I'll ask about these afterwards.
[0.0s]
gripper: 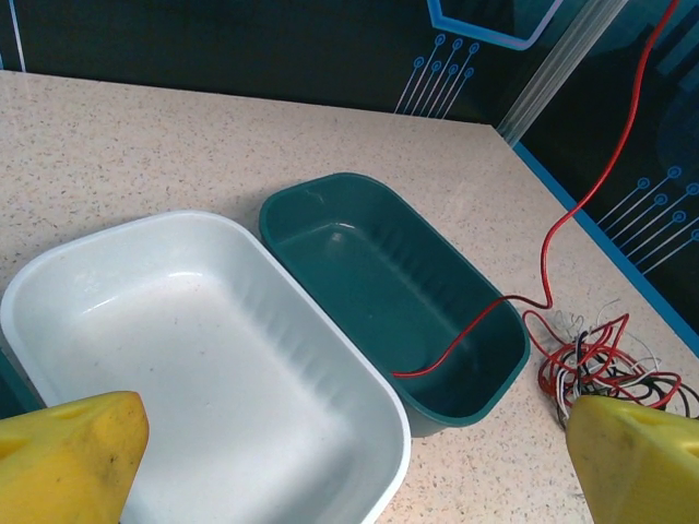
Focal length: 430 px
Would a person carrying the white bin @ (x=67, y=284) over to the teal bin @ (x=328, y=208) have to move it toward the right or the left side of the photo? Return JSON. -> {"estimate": "right"}
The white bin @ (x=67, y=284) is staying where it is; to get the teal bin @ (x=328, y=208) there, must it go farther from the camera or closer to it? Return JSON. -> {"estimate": "closer"}
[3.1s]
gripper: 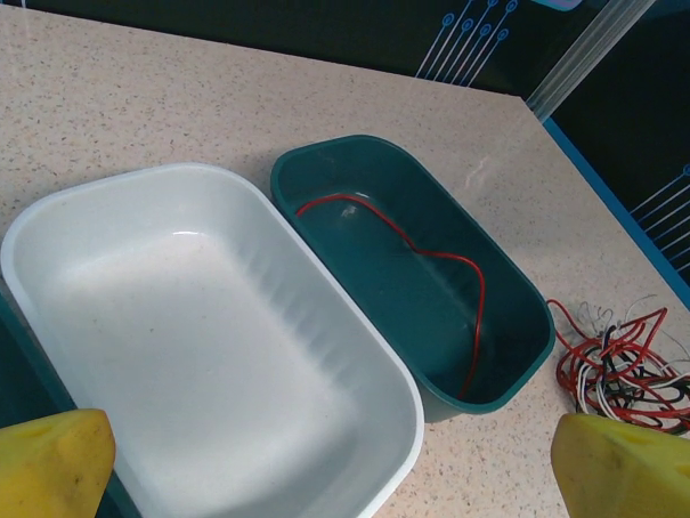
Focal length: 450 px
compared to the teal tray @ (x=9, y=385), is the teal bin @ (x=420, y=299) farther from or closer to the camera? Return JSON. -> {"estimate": "farther"}
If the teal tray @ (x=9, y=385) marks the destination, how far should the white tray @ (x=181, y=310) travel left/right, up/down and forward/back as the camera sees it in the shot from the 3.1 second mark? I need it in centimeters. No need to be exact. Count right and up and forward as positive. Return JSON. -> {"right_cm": -7, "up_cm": -3, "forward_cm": -7}
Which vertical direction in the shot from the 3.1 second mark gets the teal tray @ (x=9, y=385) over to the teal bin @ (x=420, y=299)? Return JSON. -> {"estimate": "up"}
